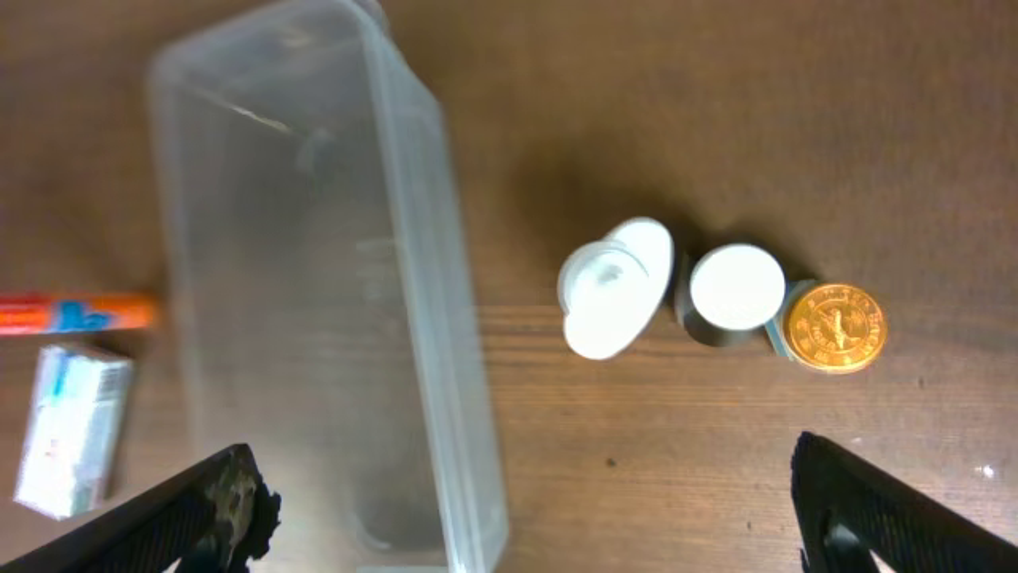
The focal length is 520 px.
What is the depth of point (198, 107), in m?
0.282
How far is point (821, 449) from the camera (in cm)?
8.7
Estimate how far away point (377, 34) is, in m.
0.242
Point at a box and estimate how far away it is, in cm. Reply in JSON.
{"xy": [83, 376], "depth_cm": 37.6}
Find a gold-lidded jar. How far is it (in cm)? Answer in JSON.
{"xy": [835, 320], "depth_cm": 22.4}
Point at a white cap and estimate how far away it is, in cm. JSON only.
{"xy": [616, 271], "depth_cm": 17.0}
